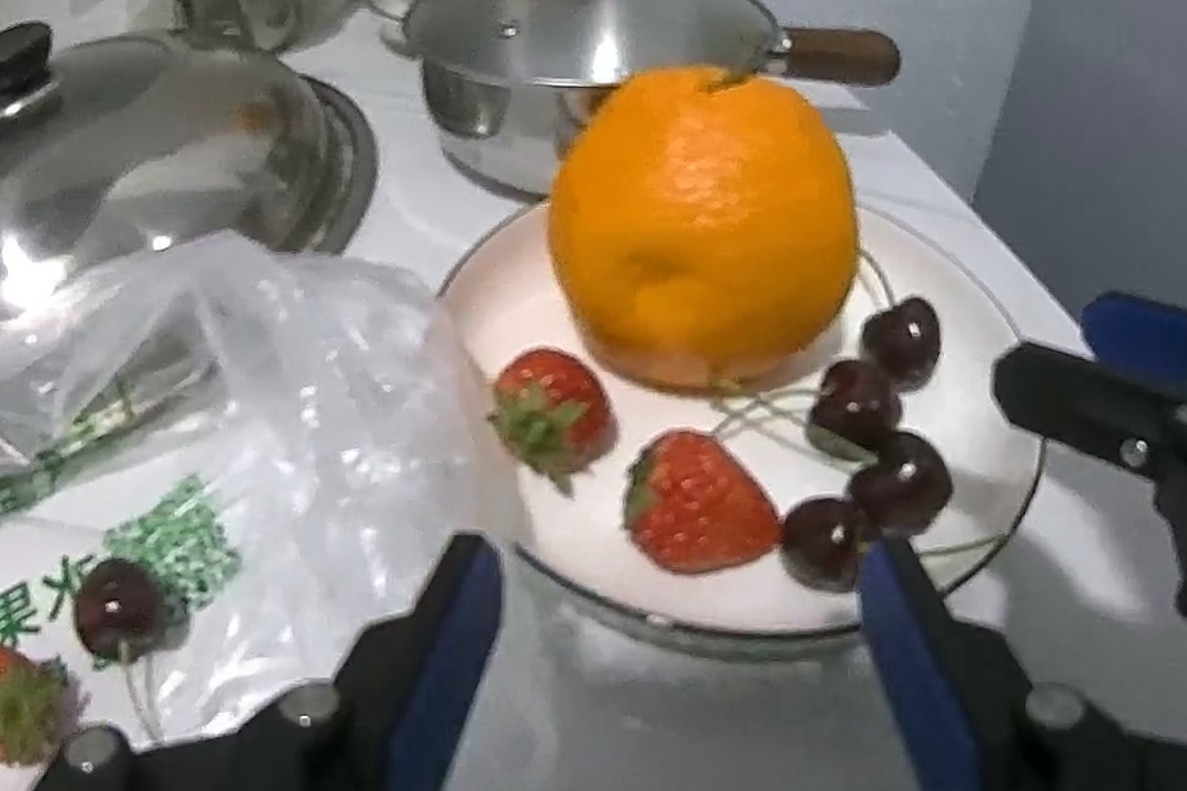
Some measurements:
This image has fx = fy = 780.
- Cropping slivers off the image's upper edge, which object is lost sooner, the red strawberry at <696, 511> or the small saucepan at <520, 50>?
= the small saucepan
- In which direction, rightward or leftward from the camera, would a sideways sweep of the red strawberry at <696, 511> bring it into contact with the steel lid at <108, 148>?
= leftward
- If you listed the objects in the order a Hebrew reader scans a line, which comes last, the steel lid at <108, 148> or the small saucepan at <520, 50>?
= the steel lid
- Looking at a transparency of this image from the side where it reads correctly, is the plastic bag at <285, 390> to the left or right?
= left
